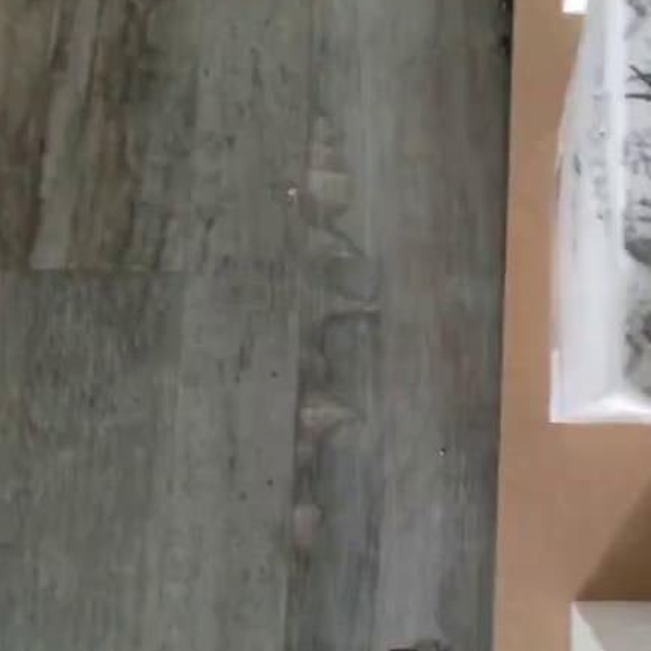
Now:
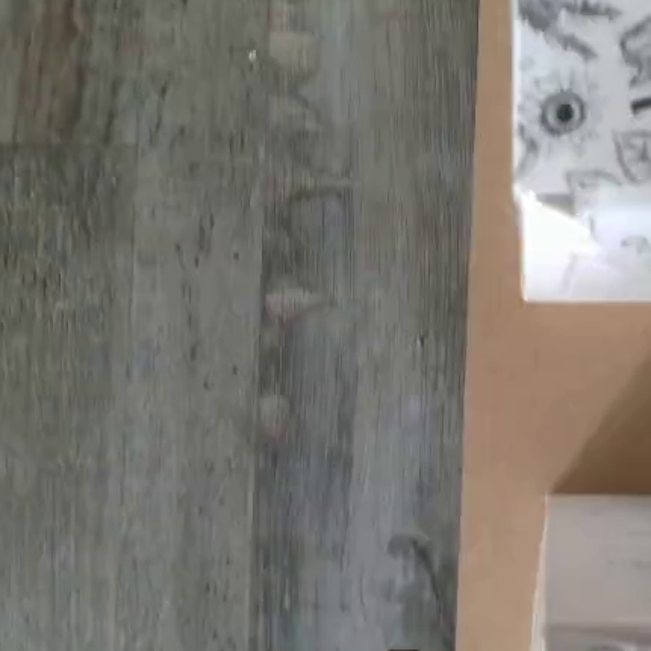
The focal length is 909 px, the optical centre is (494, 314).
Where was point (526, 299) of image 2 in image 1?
[552, 421]
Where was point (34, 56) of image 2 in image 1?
[87, 190]
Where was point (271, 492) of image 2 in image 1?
[303, 598]
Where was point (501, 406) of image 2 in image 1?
[531, 519]
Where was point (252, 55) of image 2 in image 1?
[291, 192]
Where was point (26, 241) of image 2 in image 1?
[76, 360]
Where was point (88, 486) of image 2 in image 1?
[128, 594]
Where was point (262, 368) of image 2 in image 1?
[296, 479]
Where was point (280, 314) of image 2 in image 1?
[313, 428]
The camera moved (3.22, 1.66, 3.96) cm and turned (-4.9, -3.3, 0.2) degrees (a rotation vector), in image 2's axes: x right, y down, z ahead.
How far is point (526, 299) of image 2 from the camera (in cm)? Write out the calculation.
In image 1: (552, 421)
Lens distortion: small
Without the rotation = (552, 421) rotated by (4.9, 3.3, -0.2) degrees = (605, 343)
Shift in x = 605 − 526 = 79 px
Pixels from centre = 605 − 494 = 111 px
Depth = (focal length × move right − pixels from centre × move ahead) / shift = (909 × 3.22 − 111 × 3.96) / 79 = (2926.98 − 439.56) / 79 = 2487.42 / 79 = 31.5 cm
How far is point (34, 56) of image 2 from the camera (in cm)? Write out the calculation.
In image 1: (87, 190)
Lens distortion: small
Without the rotation = (87, 190) rotated by (4.9, 3.3, -0.2) degrees = (142, 115)
Shift in x = 142 − 34 = 108 px
Pixels from centre = 142 − 494 = -352 px
Depth = (focal length × move right − pixels from centre × move ahead) / shift = (909 × 3.22 − (-352) × 3.96) / 108 = (2926.98 − (-1393.92)) / 108 = 4320.9 / 108 = 40.0 cm
